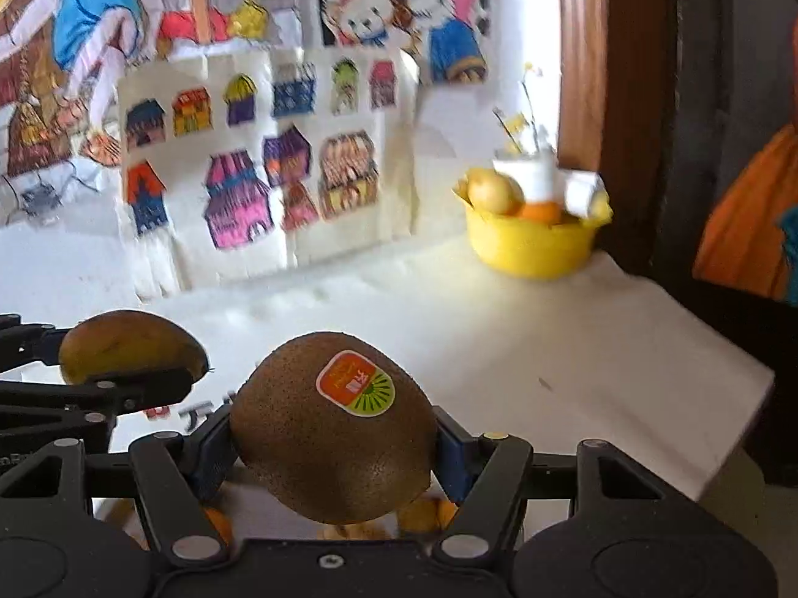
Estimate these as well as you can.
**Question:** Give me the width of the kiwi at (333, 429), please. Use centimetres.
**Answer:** 5.6

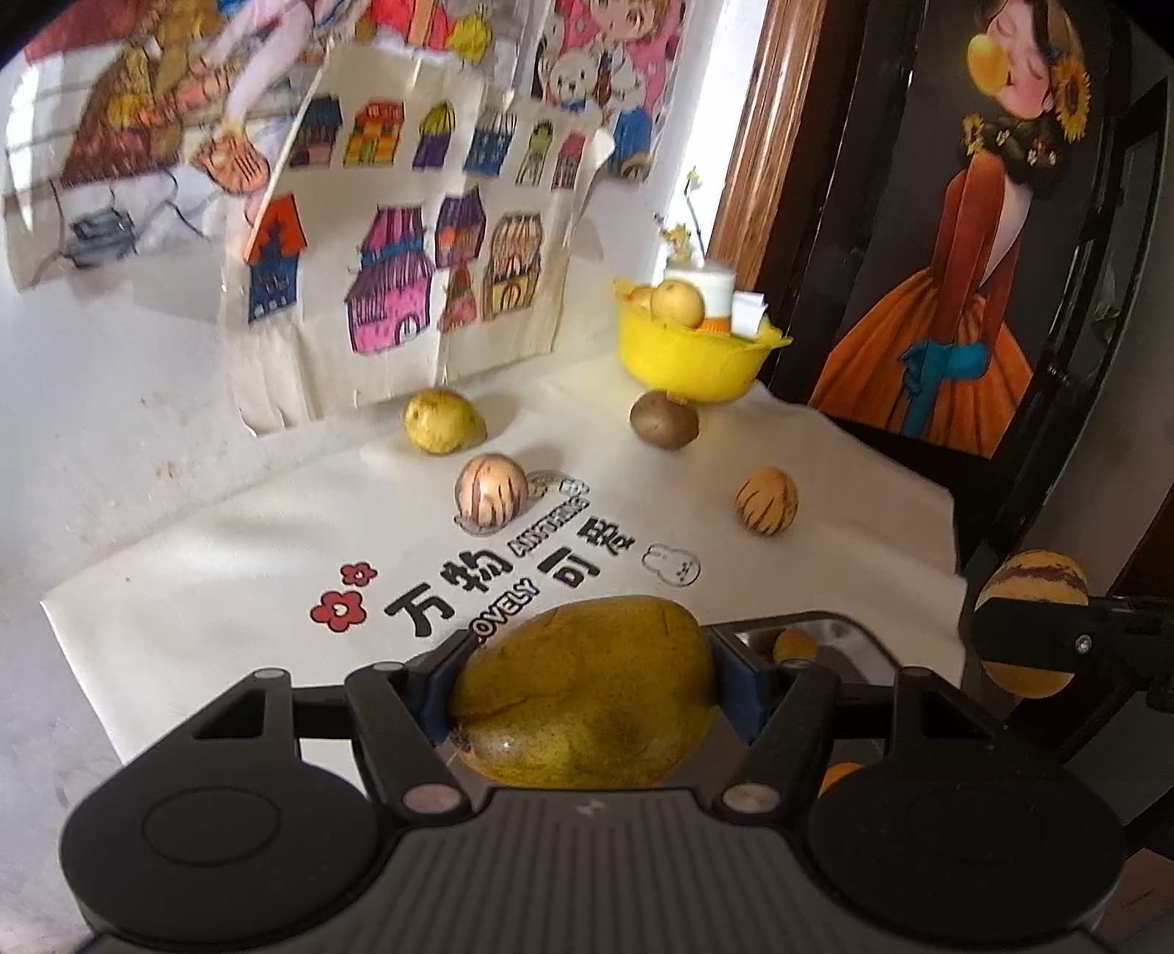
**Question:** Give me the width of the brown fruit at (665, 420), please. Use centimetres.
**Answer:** 6.5

